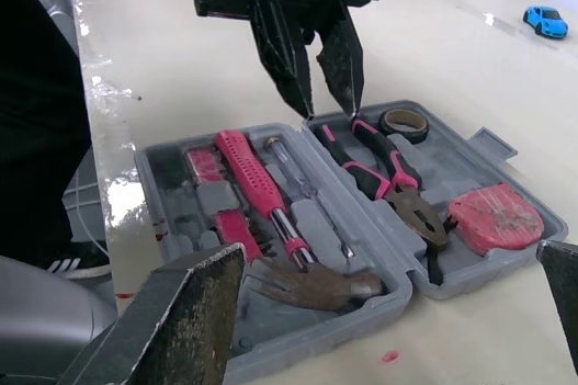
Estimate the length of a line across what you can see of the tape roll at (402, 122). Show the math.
Real span ≈ 4.2 cm
Edge pixels: (381, 116), (428, 131)
Apparent span = √((428 - 381)² + (131 - 116)²) = 49 px
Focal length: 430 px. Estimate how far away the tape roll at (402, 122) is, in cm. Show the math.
Depth = focal length × real span / apparent span = 430 × 4.2 / 49 = 36.9 cm
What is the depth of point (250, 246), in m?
0.250
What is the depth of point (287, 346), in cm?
20.5
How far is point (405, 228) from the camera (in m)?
0.273
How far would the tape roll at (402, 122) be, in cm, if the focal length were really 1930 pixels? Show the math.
Depth = focal length × real span / apparent span = 1930 × 4.2 / 49 = 165.4 cm
